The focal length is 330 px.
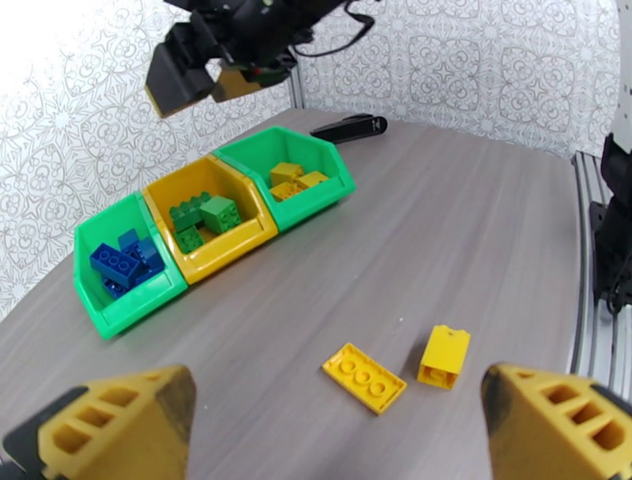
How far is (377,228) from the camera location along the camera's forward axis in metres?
0.403

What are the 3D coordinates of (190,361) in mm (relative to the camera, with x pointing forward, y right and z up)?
(278, -135, -127)

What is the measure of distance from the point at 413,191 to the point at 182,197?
334 millimetres

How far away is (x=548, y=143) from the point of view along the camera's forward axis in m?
0.564

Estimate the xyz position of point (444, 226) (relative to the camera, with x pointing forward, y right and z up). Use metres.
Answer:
(0.390, 0.139, 0.004)

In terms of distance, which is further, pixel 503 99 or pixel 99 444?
pixel 503 99

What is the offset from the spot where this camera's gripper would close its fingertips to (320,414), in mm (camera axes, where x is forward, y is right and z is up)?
(141, -11, -97)

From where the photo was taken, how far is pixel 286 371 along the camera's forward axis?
26.6 cm

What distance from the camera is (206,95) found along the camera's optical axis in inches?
8.49

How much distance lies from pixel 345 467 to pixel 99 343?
30.4 cm

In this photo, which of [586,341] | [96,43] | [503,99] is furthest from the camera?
[503,99]

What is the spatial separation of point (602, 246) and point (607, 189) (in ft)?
0.671

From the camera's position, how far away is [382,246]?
37.7 centimetres

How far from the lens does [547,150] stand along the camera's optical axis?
0.575 m

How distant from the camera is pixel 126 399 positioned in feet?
0.222

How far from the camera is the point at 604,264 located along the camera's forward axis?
285 mm

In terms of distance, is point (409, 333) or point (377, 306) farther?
point (377, 306)

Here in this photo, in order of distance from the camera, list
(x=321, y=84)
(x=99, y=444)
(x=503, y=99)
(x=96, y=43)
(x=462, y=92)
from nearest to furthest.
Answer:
(x=99, y=444)
(x=96, y=43)
(x=503, y=99)
(x=462, y=92)
(x=321, y=84)

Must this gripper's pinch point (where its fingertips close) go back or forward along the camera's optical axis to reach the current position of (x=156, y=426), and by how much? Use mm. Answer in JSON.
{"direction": "back", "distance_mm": 24}

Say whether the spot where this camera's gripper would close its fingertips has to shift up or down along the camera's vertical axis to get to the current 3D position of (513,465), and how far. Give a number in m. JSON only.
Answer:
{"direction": "down", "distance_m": 0.017}

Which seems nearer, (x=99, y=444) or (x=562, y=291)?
(x=99, y=444)

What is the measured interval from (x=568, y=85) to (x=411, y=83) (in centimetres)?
36.4

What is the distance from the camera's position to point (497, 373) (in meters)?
0.083

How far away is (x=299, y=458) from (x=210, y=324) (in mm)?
167

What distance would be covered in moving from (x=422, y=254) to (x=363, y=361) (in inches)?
5.89

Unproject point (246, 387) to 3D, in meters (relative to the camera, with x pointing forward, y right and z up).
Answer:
(0.255, -0.073, -0.136)

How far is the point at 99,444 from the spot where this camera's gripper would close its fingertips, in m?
0.070
